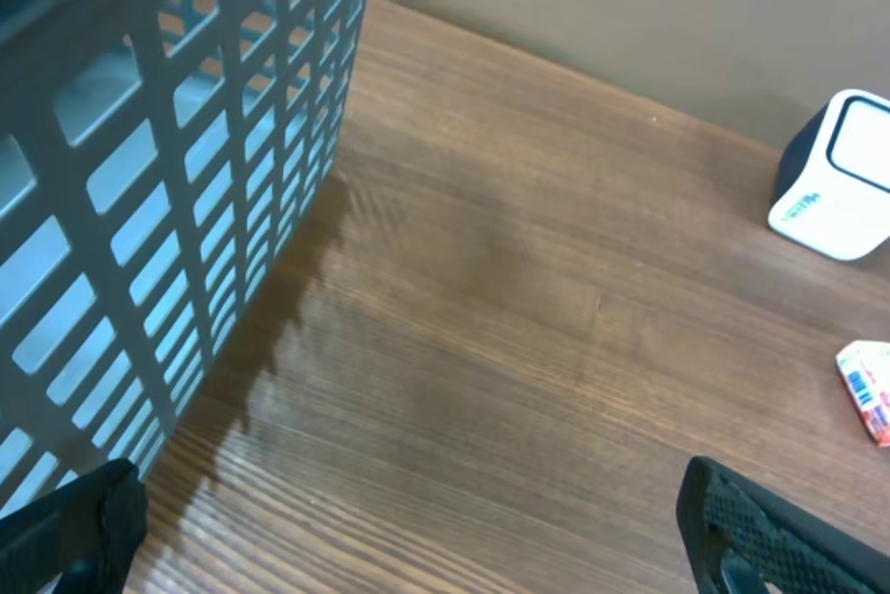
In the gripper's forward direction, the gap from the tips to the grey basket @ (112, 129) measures 6 cm.
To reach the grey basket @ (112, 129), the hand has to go left.
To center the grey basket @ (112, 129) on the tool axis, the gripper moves 7 cm to the left and 5 cm up.
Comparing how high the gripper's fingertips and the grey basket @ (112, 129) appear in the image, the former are lower.
